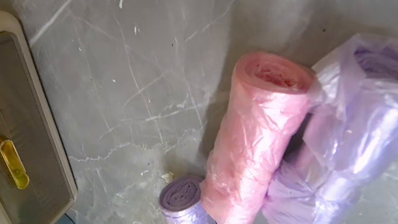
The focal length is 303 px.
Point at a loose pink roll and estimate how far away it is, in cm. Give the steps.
Location: (255, 139)
Edge pixels: (218, 131), (285, 150)
Apparent size = √((285 - 218)² + (150 - 131)²) = 70 px
Real size ≈ 3.4 cm
Distance from the camera = focal length × real size / apparent size = 303 × 3.4 / 70 = 14.7 cm
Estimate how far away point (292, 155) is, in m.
0.155
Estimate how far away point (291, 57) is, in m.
0.151
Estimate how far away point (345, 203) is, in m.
0.141
